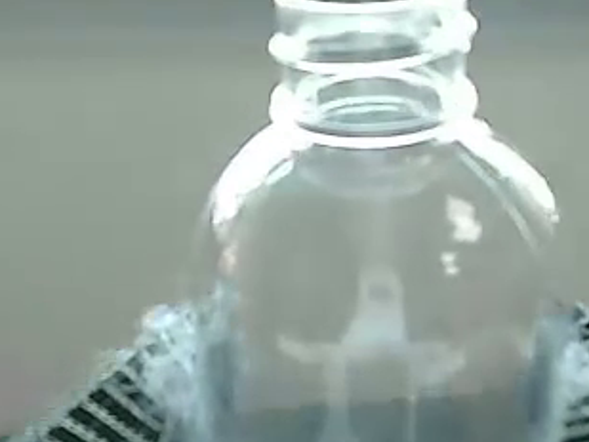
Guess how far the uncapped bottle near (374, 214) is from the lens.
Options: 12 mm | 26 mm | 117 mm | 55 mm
117 mm
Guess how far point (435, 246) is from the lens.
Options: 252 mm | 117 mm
117 mm
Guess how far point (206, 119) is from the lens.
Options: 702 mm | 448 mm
448 mm
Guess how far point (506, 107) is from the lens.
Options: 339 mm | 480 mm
480 mm
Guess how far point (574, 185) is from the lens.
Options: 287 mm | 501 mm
501 mm
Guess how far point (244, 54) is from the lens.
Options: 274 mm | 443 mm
443 mm
